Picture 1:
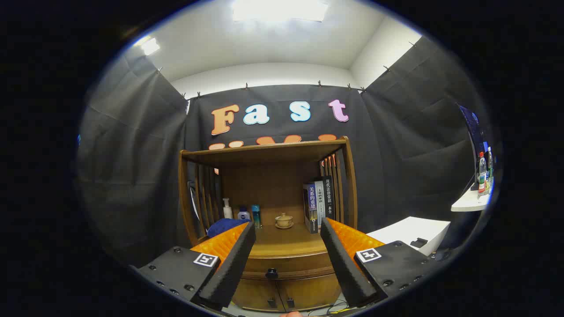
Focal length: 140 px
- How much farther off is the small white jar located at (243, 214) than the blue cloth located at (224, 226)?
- Something like 15.8 centimeters.
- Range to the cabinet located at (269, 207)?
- About 81.4 centimeters from the camera.
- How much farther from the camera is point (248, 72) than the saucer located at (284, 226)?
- Just about 146.0 centimeters.
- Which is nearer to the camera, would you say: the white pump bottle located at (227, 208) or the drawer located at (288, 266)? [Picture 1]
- The drawer is closer.
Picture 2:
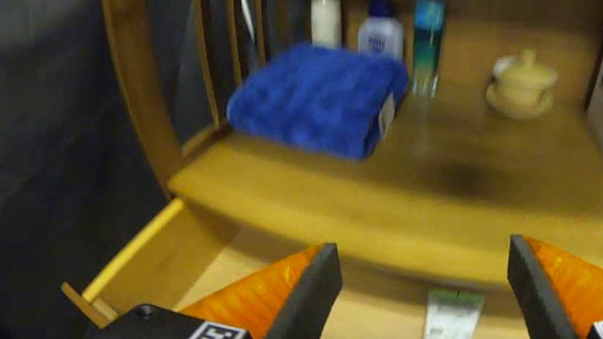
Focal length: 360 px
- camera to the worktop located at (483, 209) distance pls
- About 30.4 centimeters from the camera.
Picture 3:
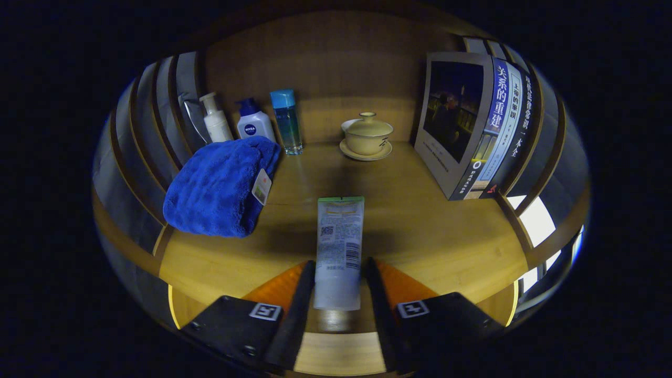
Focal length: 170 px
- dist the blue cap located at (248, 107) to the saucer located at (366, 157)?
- My estimate is 26.2 centimeters.
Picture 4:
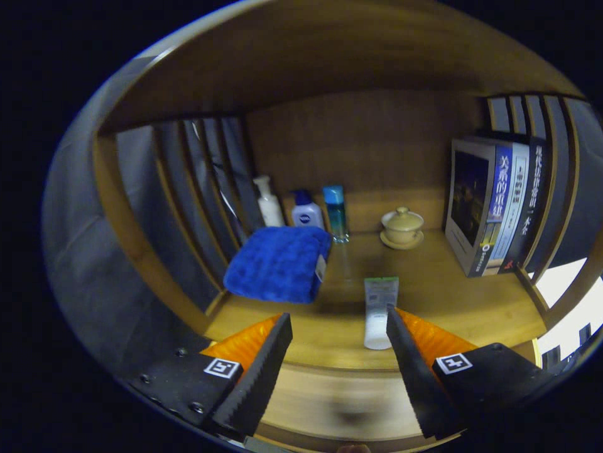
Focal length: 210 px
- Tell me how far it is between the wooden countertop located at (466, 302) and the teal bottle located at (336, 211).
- Around 33.6 centimeters, point to point.
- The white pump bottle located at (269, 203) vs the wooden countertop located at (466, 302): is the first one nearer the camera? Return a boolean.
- false
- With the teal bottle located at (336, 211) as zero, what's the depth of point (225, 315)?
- I'd say -9.4 centimeters.
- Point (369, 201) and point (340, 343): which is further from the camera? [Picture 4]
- Point (369, 201), I'd say.
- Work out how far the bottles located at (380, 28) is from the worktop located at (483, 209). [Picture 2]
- About 35.4 centimeters apart.
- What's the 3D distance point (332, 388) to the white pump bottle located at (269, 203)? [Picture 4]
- About 43.6 centimeters.
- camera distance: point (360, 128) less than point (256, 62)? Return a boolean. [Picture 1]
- true
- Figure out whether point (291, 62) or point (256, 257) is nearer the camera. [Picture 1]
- Point (256, 257), I think.
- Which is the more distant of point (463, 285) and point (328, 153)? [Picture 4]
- I'd go with point (328, 153).
